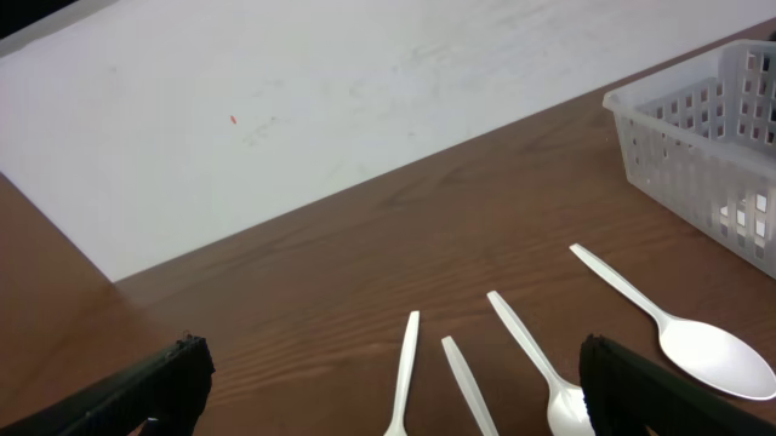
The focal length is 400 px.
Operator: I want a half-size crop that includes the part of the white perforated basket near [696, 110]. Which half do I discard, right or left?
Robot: left
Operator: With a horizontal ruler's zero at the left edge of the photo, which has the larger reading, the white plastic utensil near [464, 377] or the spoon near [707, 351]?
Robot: the spoon
